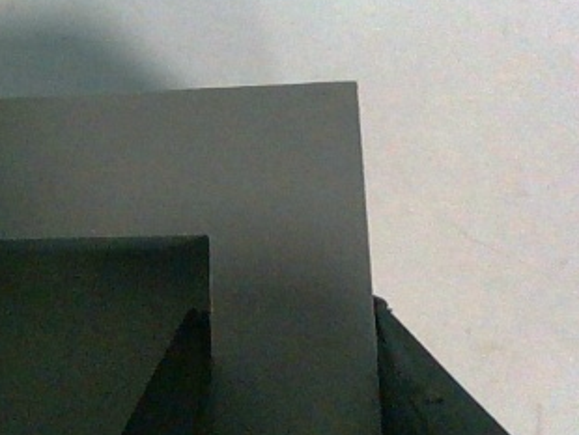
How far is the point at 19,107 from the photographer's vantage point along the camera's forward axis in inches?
3.69

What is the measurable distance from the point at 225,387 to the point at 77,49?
0.123 m

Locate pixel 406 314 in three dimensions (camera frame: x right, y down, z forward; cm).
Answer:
(2.5, 2.1, 17.2)

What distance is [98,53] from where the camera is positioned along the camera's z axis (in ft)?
0.601

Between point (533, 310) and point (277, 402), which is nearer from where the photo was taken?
point (277, 402)

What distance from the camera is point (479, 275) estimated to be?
0.174 meters

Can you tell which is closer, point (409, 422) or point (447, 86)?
point (409, 422)

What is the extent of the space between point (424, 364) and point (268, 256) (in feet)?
0.071

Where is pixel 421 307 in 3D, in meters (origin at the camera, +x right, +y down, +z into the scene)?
(0.029, 0.020, 0.172)

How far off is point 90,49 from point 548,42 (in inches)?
4.41

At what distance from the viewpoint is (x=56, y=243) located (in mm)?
94

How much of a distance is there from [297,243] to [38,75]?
117 millimetres

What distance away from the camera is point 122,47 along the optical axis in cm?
18.3

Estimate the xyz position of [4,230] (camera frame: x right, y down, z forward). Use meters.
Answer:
(-0.036, 0.002, 0.090)

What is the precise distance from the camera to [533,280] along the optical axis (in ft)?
0.569

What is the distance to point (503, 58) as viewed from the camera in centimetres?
18.3

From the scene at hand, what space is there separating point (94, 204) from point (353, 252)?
0.032 meters

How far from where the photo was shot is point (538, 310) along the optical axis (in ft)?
0.565

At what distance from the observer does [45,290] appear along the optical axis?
0.338ft

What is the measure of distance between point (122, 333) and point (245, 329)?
22mm

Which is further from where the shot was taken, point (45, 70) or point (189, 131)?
point (45, 70)
